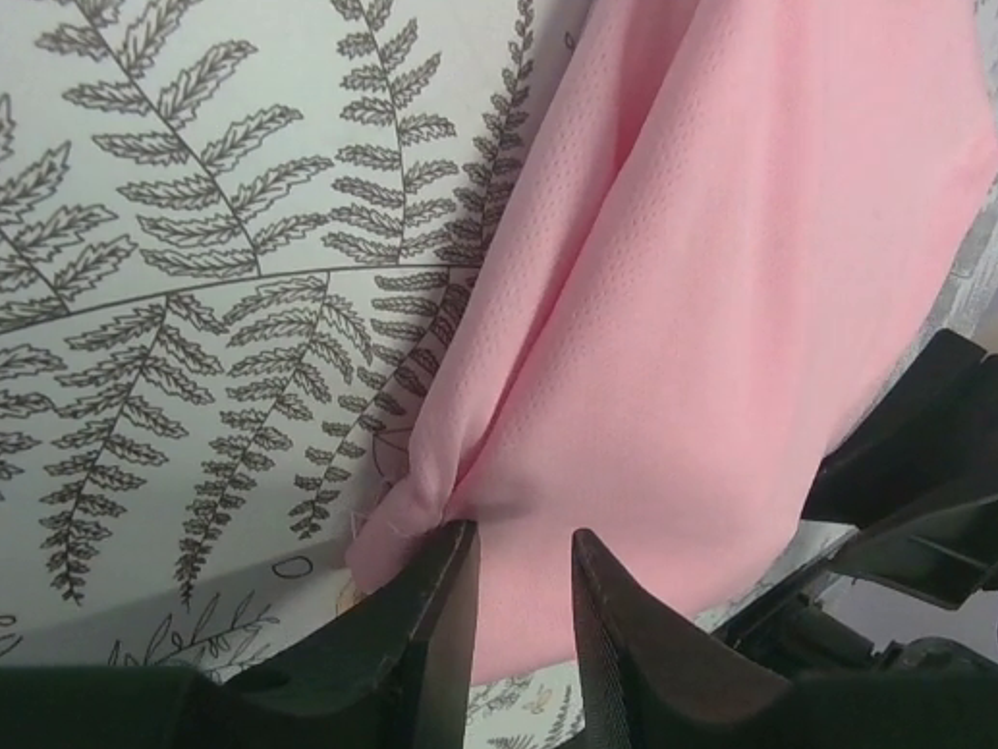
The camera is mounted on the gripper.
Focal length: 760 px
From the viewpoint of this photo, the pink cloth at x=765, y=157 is 14.8 cm away.
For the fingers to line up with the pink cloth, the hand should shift 4.8 cm to the right.
